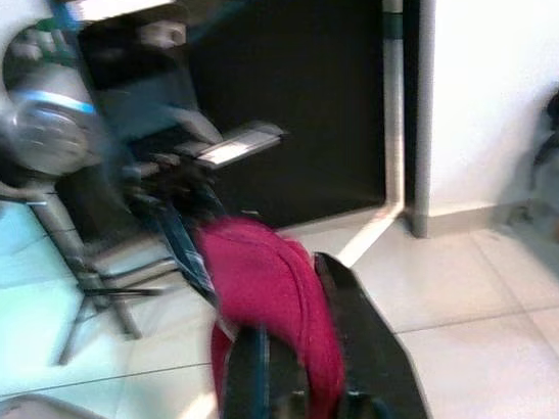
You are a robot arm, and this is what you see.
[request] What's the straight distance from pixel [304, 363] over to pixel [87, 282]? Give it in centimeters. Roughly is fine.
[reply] 134 centimeters
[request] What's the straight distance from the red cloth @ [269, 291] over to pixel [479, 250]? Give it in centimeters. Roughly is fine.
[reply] 129 centimeters
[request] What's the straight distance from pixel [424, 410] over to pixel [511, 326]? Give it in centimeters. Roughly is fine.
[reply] 114 centimeters
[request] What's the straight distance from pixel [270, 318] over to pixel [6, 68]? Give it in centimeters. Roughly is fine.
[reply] 105 centimeters
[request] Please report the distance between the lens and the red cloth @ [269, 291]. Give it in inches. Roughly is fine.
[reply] The depth is 3 inches.
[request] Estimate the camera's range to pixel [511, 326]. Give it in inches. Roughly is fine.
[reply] The camera is 40 inches from pixel [511, 326].
